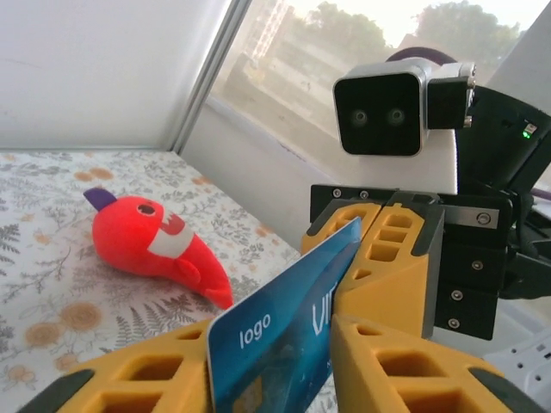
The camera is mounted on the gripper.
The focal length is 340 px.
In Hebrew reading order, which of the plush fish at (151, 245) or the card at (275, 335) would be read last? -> The plush fish
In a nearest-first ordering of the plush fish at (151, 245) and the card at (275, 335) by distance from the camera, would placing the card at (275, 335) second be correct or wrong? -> Wrong
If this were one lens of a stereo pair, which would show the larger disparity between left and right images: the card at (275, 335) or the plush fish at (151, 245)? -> The card
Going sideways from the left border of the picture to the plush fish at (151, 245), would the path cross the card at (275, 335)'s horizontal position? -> No
